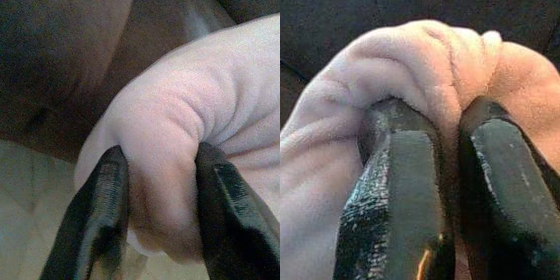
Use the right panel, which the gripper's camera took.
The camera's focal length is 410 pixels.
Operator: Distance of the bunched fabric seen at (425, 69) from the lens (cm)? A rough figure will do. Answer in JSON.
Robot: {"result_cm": 9}
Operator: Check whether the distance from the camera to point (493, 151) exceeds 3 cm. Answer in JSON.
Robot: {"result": true}
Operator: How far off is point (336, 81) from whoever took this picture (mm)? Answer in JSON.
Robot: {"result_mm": 111}
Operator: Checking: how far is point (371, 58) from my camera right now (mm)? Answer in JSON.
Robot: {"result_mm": 105}
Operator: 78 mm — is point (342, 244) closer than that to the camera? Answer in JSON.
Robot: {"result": true}
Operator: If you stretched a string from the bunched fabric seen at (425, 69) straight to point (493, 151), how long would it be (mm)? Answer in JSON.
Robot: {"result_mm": 32}
